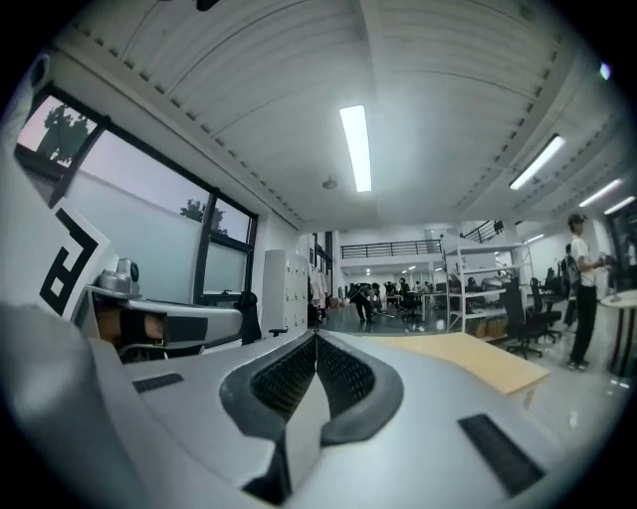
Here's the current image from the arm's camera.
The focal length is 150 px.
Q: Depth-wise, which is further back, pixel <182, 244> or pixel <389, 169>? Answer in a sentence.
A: That's pixel <389, 169>.
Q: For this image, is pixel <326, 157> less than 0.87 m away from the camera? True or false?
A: False.
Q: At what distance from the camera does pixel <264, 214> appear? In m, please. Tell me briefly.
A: Maybe 2.54 m.
